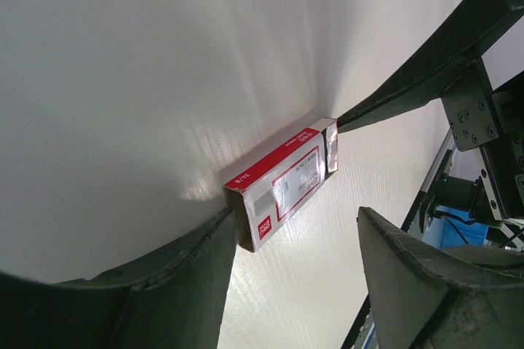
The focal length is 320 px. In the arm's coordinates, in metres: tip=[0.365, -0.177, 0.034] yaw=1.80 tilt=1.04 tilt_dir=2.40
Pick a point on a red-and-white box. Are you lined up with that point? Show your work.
Red-and-white box: at (268, 192)
Going straight down, the gripper lands at: (271, 205)
Offset right in the picture ≈ -0.001 m
Offset up in the picture ≈ 0.008 m
Picture right, in the arm's axes = (cos(yaw), sin(yaw)) = (cos(1.80), sin(1.80)) = (-0.227, 0.974)
Picture up, in the arm's axes = (-sin(yaw), cos(yaw)) = (-0.974, -0.227)
Move = offset right × picture right + offset up × picture up = -0.001 × (-0.227, 0.974) + 0.008 × (-0.974, -0.227) = (-0.008, -0.003) m
Goal = tip + move = (0.365, -0.177) + (-0.008, -0.003) = (0.357, -0.180) m
Length of the move = √((-0.008)² + (-0.003)²) = 0.009 m
Lined up (within 0.02 m)? 0.009 < 0.02, so yes
